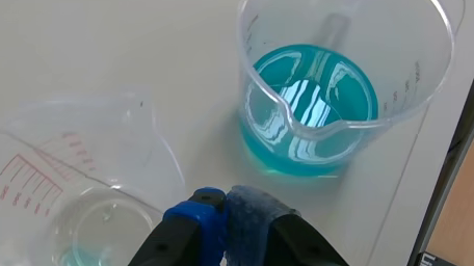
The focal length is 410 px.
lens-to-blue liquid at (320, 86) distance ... 24.5 centimetres
